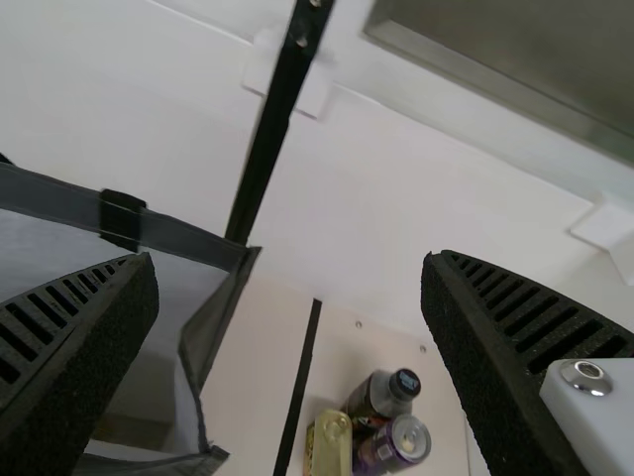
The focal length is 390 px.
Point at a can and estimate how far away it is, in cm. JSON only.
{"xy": [329, 433], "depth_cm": 55.0}
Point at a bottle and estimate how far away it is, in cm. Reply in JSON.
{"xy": [383, 397], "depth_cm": 52.2}
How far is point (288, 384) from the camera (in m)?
0.625
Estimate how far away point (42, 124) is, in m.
0.585
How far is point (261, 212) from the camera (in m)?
0.628
